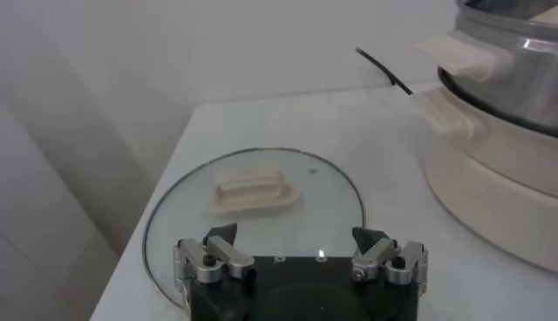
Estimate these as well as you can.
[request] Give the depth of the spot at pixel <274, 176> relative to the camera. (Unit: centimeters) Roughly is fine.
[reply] about 34 centimeters
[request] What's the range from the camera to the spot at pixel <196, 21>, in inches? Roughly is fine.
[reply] about 22 inches
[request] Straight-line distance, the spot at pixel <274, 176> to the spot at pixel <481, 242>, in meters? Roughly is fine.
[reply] about 0.25 meters
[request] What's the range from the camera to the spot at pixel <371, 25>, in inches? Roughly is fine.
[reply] about 22 inches
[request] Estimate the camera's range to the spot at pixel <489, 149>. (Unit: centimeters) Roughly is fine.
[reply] about 28 centimeters
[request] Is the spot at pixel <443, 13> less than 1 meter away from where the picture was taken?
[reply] yes
